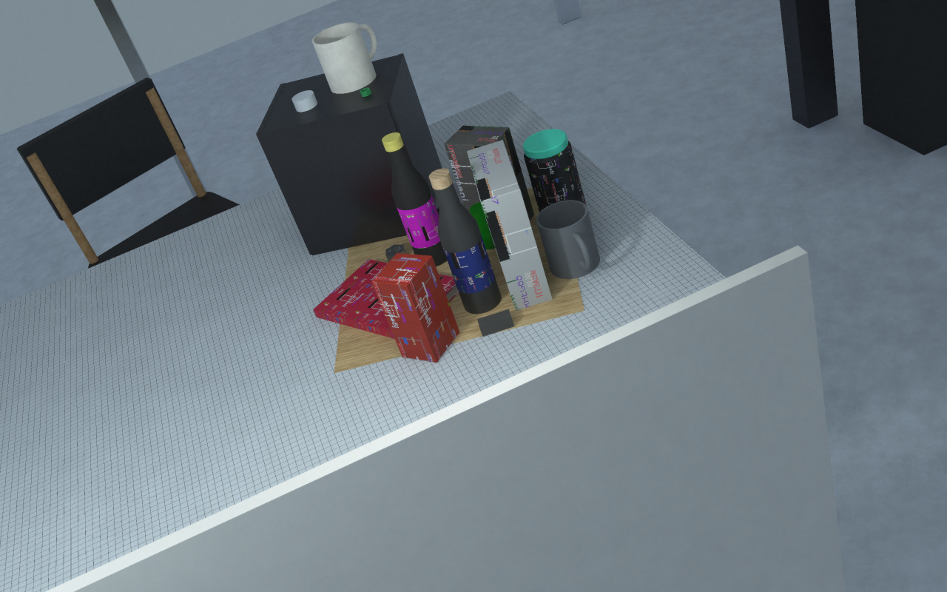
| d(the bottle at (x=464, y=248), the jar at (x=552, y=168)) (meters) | 0.2 |
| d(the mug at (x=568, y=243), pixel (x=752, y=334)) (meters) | 0.4 |
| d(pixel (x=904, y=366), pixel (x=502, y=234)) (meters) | 1.4 |
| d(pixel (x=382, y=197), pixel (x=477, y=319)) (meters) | 0.4 |
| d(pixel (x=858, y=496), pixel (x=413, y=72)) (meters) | 3.1 |
